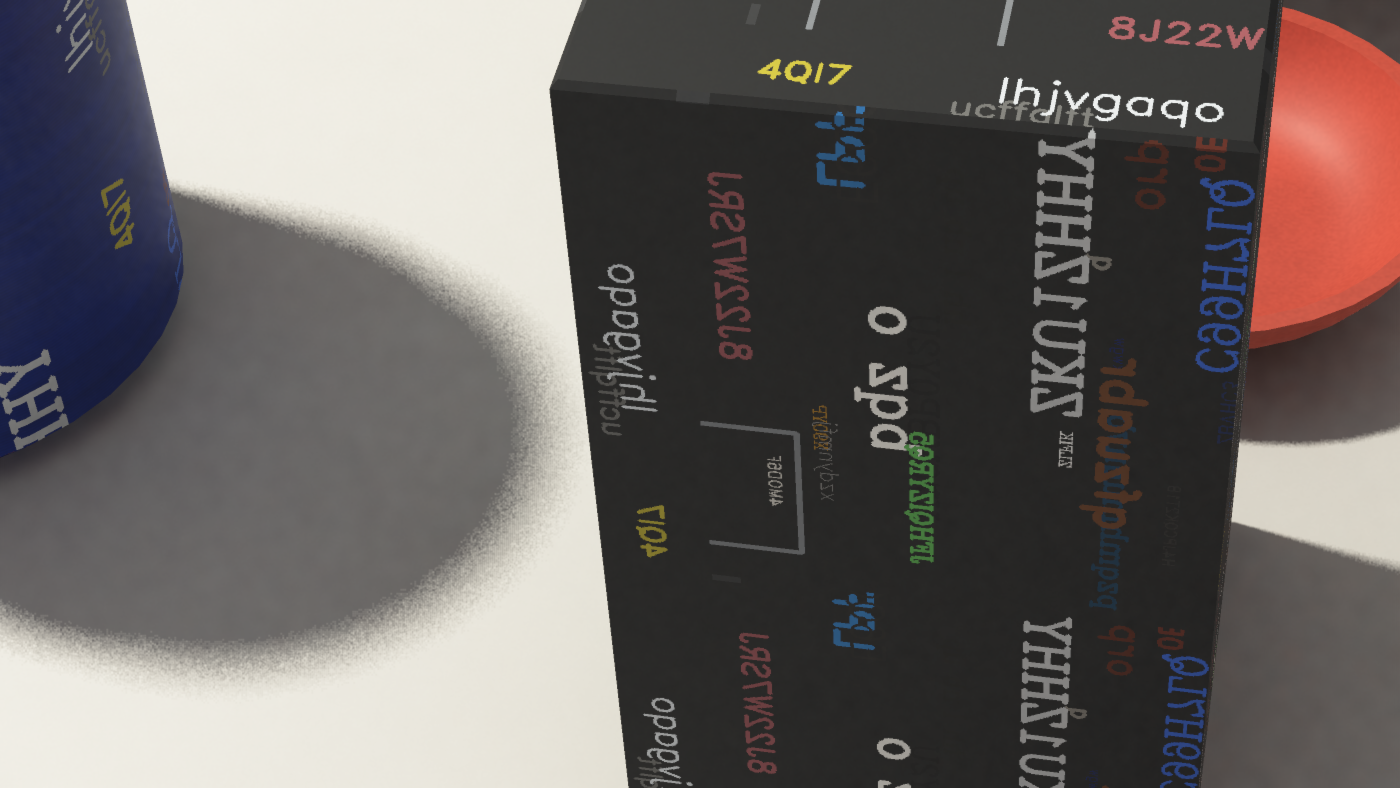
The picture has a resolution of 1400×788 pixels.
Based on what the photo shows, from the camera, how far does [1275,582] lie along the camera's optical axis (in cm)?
44.0

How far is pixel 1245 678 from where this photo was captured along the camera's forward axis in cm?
42.8

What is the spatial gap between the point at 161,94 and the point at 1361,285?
0.206 m

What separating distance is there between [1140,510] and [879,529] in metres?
0.031

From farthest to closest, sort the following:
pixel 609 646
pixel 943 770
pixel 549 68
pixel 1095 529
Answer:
pixel 549 68 → pixel 609 646 → pixel 943 770 → pixel 1095 529

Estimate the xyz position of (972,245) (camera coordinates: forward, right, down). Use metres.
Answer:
(0.325, 0.028, -0.015)

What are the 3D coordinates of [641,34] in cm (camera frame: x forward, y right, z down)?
(32.6, -0.6, -3.8)

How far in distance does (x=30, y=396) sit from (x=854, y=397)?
163 millimetres

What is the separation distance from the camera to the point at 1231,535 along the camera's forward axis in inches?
17.59

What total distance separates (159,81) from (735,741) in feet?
0.644

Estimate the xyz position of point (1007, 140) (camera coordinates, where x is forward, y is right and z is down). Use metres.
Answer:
(0.314, 0.031, -0.026)

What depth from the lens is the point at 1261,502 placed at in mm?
451

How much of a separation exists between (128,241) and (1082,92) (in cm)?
19.3

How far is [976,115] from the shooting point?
314mm

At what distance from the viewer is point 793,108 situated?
317 mm

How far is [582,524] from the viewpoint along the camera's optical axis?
0.455 metres

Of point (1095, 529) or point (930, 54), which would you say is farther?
point (1095, 529)

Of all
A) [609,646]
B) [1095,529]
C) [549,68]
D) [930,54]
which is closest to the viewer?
[930,54]

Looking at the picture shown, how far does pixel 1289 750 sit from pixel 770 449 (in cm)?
10.6

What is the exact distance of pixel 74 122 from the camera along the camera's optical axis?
1.443 ft

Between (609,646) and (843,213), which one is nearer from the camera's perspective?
(843,213)

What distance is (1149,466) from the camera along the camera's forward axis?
0.343 metres
